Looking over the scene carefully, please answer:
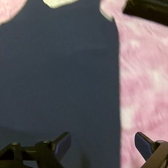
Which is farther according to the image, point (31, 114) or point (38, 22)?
point (38, 22)

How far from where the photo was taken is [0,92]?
32.0 cm

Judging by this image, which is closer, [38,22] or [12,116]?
[12,116]

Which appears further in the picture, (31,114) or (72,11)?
(72,11)

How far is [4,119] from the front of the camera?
11.33 inches

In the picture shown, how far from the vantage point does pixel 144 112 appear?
281mm

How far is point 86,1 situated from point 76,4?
4.2 centimetres

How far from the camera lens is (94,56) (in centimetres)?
35.1

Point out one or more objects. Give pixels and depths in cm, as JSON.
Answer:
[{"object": "navy blue sleeveless garment", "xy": [48, 71], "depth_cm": 33.7}]

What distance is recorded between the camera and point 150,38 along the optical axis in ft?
1.249

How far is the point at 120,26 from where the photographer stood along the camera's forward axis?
0.406 m

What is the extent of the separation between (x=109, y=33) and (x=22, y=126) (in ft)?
1.085

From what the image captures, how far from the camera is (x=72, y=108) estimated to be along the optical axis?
29.3cm

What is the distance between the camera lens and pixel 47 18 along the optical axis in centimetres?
43.7

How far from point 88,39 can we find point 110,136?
258 mm

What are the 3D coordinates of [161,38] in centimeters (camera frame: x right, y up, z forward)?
(23.7, 15.1, 38.0)

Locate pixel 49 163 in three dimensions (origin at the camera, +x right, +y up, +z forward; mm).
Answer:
(-19, -41, 65)

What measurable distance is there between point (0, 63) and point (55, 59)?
0.172m
